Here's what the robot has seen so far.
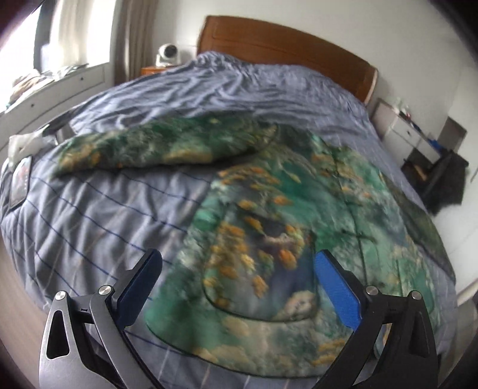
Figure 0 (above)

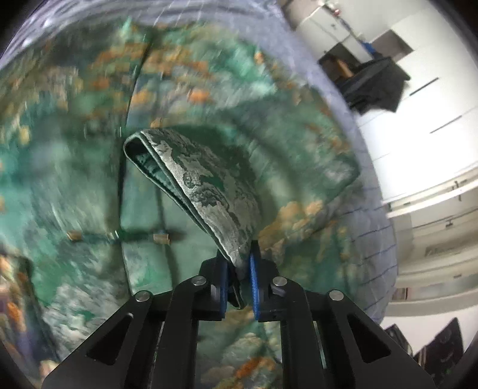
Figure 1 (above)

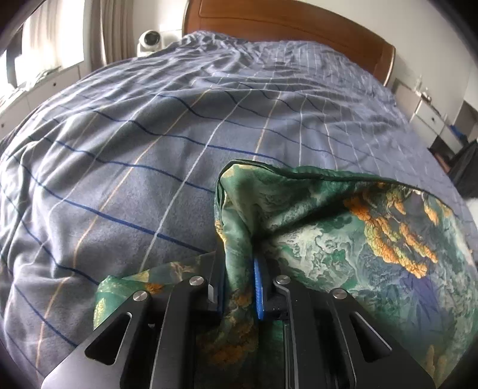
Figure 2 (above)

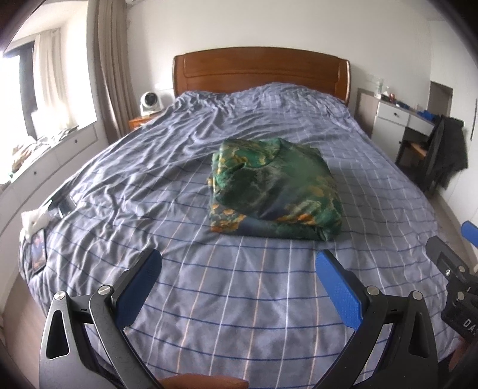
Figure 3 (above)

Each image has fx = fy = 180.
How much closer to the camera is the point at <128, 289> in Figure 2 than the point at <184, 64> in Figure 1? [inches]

5.3 inches

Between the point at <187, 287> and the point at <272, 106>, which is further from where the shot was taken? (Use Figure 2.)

The point at <272, 106>

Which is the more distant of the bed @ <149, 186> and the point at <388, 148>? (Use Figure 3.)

The point at <388, 148>

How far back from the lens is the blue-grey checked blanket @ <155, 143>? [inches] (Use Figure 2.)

5.8 inches

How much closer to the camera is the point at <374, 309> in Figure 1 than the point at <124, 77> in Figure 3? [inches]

53.4 inches

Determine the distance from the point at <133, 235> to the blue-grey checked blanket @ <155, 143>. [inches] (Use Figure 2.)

3.4 inches

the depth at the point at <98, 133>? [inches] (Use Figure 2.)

5.3 inches

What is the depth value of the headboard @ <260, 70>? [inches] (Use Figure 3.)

57.4 inches

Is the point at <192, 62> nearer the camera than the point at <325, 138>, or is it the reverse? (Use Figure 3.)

The point at <325, 138>

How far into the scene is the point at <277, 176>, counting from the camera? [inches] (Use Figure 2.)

4.1 inches

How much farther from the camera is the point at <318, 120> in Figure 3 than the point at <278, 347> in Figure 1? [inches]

36.2 inches

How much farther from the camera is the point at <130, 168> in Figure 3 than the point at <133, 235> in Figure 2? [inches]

17.1 inches

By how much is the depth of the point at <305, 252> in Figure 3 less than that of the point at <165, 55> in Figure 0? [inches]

45.0 inches

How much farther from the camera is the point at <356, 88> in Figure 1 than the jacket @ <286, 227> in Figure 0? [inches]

36.1 inches

